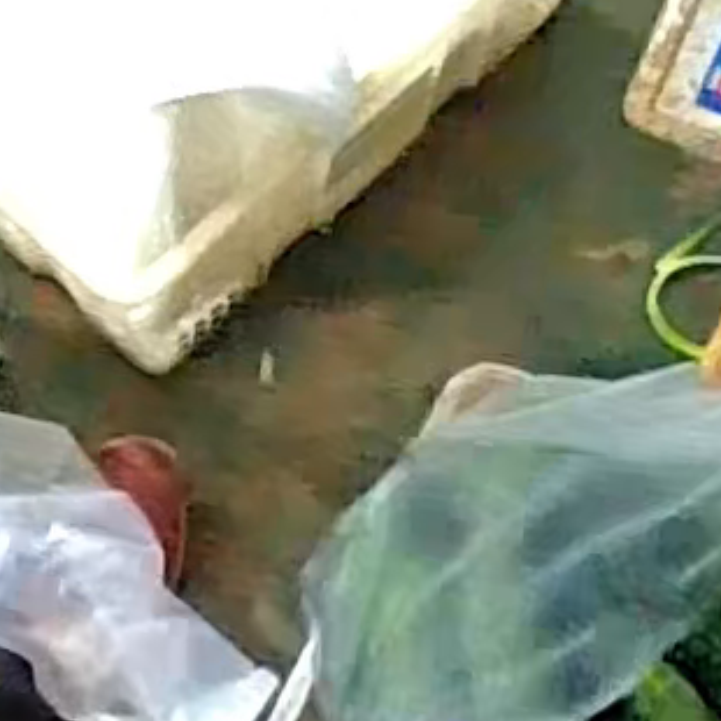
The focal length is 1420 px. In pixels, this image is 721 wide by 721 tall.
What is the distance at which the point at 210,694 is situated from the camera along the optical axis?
1.997 ft

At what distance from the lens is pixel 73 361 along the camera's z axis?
0.953 m

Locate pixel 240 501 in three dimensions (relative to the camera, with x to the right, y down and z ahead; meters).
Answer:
(-0.075, 0.087, 0.887)

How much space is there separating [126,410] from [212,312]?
8.6 centimetres

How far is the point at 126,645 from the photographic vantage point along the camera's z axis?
0.611 metres

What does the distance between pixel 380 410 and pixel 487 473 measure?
1.085 feet

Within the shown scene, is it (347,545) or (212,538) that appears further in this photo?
(212,538)

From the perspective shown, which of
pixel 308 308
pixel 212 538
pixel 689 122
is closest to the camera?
pixel 689 122

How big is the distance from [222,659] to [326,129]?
0.370 meters

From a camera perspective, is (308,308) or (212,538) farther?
(308,308)

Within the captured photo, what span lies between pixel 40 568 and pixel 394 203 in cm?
50.7

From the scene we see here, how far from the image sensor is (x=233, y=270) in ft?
3.000

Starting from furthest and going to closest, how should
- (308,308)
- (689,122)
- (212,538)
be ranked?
1. (308,308)
2. (212,538)
3. (689,122)

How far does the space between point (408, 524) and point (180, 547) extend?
271mm

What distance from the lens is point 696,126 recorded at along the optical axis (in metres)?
0.641

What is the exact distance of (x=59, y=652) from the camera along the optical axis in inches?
27.26

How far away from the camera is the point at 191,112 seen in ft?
2.586

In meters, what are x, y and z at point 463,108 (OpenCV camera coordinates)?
(0.080, -0.194, 1.093)

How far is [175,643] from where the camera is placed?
62.0 cm

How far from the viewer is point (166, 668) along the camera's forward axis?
0.611m

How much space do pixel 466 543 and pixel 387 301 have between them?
1.350 feet

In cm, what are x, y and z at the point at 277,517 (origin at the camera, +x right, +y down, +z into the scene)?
(-5.1, 9.6, 87.9)
